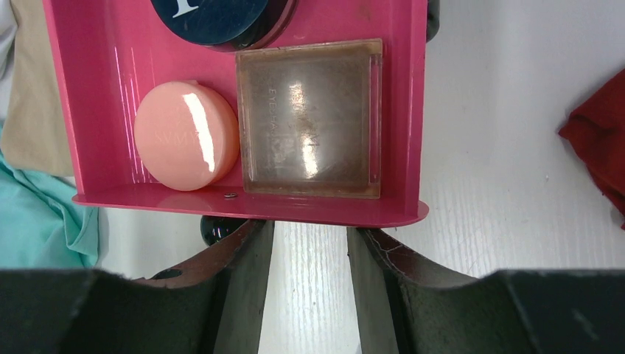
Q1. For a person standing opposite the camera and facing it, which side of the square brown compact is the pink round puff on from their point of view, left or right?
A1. Right

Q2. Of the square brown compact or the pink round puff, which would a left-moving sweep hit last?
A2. The pink round puff

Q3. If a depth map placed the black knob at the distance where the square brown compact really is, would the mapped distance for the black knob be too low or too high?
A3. Too low

